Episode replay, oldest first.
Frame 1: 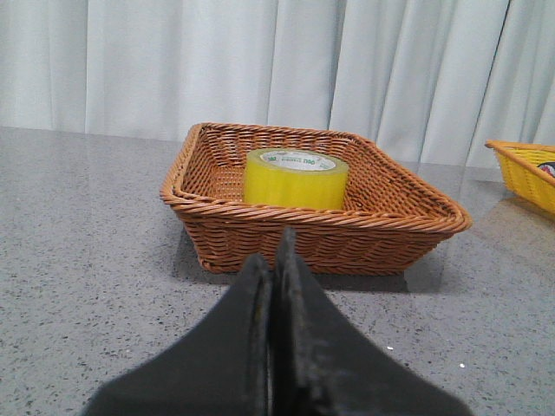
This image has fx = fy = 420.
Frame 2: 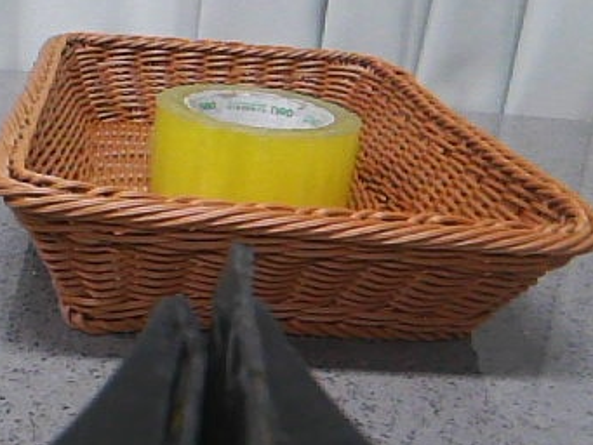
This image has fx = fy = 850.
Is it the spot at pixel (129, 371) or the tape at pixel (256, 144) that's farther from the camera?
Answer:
the tape at pixel (256, 144)
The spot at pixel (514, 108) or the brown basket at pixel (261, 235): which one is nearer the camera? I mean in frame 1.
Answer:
the brown basket at pixel (261, 235)
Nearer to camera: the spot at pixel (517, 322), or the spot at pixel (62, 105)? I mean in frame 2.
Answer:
the spot at pixel (517, 322)
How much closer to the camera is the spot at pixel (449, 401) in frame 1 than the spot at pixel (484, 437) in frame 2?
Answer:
25.2 cm
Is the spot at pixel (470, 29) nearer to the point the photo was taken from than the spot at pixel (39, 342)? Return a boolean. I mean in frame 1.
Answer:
false
